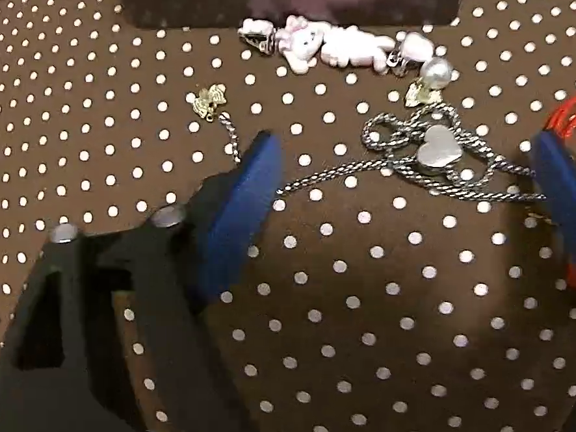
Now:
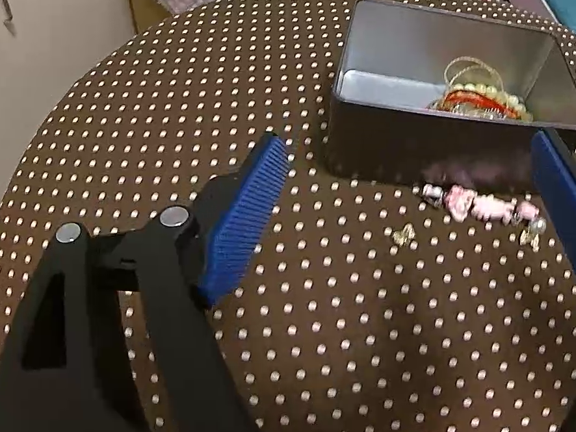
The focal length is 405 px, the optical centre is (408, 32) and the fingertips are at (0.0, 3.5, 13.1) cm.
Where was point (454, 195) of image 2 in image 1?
[290, 30]
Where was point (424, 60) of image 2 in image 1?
out of view
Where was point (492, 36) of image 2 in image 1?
out of view
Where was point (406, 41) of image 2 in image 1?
out of view
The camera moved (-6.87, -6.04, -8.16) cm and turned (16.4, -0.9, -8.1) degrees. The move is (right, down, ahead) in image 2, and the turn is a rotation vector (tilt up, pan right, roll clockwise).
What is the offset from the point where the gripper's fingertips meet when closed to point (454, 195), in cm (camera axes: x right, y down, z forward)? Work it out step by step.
In image 1: (290, 30)
Lens distortion: small
Corrected for the turn = (290, 30) rotated by (-16.4, 0.9, 8.1) degrees = (286, 131)
Shift in x = 286 - 454 = -168 px
Pixels from centre = 286 - 408 = -122 px
Depth = (focal length * move right - pixels from centre * move ahead) / shift = (405 * (-6.87) - (-122) * (-8.16)) / (-168) = (-2782.35 - 995.52) / (-168) = -3777.87 / (-168) = 22.5 cm
Right of the camera: about 2.7 cm
Down from the camera: about 9.7 cm
Offset = (right, down, depth) - fingertips = (2.7, 9.7, 22.5) - (0.0, 3.5, 13.1) = (2.7, 6.2, 9.4) cm
Would the fingertips close on that exact spot? no
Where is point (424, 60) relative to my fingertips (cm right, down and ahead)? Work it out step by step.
In image 1: out of view, so can't triangulate
Depth by eye: about 28.5 cm
Right of the camera = (x - centre x) * depth / focal length = (424 - 408) * 28.5 / 405 = 1.1 cm
Down from the camera = (y - centre y) * depth / focal length = (60 - 32) * 28.5 / 405 = 2.0 cm
Offset = (right, down, depth) - fingertips = (1.1, 2.0, 28.5) - (0.0, 3.5, 13.1) = (1.1, -1.5, 15.4) cm
Would the fingertips close on that exact spot? no
